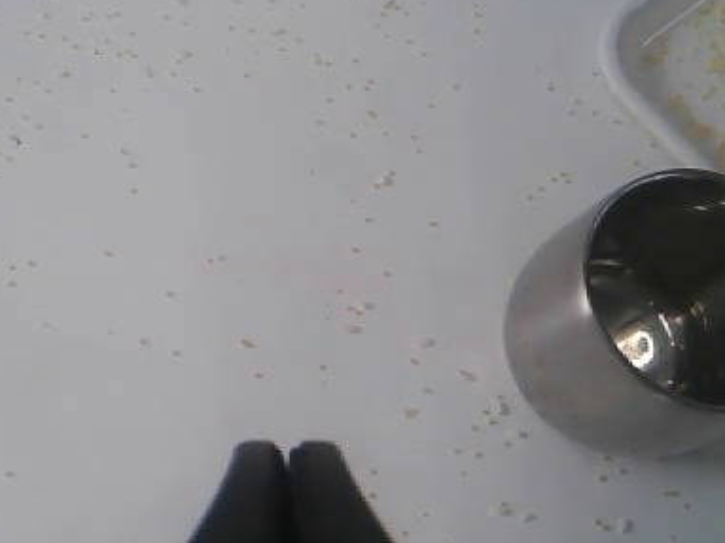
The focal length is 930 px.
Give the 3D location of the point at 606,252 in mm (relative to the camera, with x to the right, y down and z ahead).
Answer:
(78, -6, 311)

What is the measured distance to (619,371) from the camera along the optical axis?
0.829 feet

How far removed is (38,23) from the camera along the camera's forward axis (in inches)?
13.59

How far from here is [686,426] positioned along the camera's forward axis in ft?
0.861

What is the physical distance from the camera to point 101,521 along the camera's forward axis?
28.7cm

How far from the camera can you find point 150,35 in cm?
35.2

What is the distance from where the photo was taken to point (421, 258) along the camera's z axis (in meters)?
0.338

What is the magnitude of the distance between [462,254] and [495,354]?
3.8 centimetres

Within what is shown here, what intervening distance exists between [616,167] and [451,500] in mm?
143

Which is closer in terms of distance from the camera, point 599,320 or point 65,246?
point 599,320

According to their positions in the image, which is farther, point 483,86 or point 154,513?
point 483,86

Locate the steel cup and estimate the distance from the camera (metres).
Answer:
[669,315], 0.323 metres

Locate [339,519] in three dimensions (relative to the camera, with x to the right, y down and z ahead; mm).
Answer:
(-2, 25, 94)

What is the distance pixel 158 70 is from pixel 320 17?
0.068m

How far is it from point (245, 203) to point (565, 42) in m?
0.147

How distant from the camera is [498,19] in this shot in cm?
38.1

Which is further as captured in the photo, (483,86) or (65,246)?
(483,86)

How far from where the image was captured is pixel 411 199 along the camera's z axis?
346 millimetres
